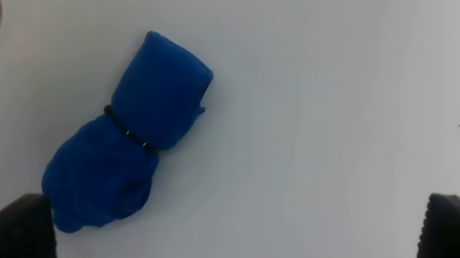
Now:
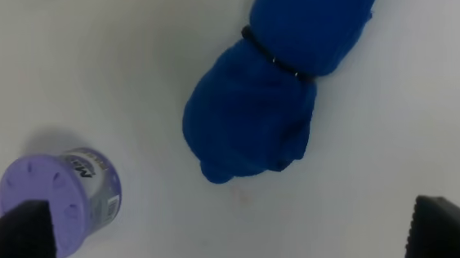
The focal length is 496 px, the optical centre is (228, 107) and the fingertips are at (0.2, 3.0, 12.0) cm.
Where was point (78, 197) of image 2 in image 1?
out of view
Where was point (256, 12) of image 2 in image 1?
[116, 95]
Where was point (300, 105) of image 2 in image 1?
[144, 169]
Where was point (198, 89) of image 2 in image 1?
[61, 150]
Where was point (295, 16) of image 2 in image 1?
[145, 100]
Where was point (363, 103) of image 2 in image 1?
[194, 176]
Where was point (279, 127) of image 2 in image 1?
[125, 183]
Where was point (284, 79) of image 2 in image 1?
[133, 147]
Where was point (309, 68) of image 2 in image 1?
[153, 140]
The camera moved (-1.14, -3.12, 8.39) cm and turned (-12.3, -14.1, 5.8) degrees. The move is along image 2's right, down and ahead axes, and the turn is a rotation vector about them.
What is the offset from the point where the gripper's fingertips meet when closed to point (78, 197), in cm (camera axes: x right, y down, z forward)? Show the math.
Same point in image 1: out of view, so can't triangulate
Depth ≈ 32.7 cm
Right of the camera = (x - centre x) · depth / focal length = (78 - 228) · 32.7 / 496 = -9.9 cm
Down from the camera = (y - centre y) · depth / focal length = (197 - 107) · 32.7 / 496 = 5.9 cm
From the fingertips = (right, down, depth) - fingertips = (-9.9, 5.9, 32.7) - (0.2, 3.0, 12.0) = (-10.1, 2.9, 20.7) cm
Would the fingertips close on that exact spot? no
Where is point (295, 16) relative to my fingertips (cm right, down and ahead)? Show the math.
Same point in image 1: (145, 100)
Lens distortion: small
Corrected for the turn = (145, 100) rotated by (12.3, 14.1, -5.8) degrees = (262, -6)
Parallax in x = 262 - 295 = -33 px
Pixels from centre = 262 - 228 = 34 px
Depth = (focal length · move right - pixels from centre · move ahead) / parallax = (496 · (-1.14) - 34 · 8.39) / (-33) = (-565.44 - 285.26) / (-33) = -850.7 / (-33) = 25.8 cm
Right of the camera = (x - centre x) · depth / focal length = (295 - 228) · 25.8 / 496 = 3.5 cm
Down from the camera = (y - centre y) · depth / focal length = (16 - 107) · 25.8 / 496 = -4.7 cm
From the fingertips = (right, down, depth) - fingertips = (3.5, -4.7, 25.8) - (0.2, 3.0, 12.0) = (3.3, -7.7, 13.8) cm
Would the fingertips close on that exact spot? no
